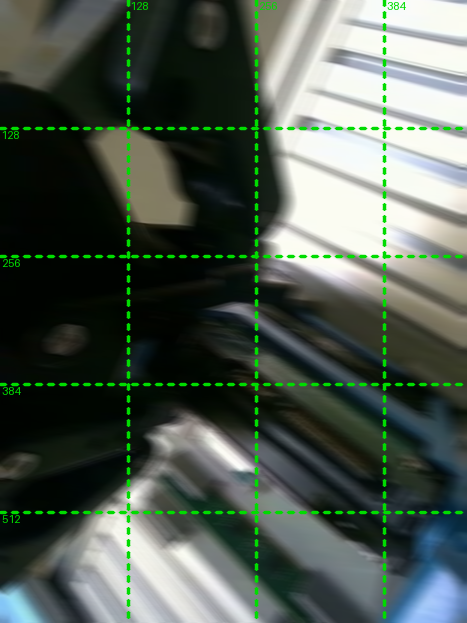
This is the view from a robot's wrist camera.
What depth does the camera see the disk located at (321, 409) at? 3.7 in.
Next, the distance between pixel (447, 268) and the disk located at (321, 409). It comes to 5.8 in.
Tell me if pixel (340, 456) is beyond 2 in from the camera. yes
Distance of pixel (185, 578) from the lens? Roughly 11.0 in.
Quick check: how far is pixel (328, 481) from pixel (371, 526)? 0.4 in
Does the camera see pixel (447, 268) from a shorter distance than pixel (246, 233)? no
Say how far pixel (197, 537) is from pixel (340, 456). ~9.0 in
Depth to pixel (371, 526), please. It's 3.0 in away.
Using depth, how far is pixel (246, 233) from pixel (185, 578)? 11.0 in
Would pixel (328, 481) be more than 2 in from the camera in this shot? yes
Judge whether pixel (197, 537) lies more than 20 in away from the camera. no
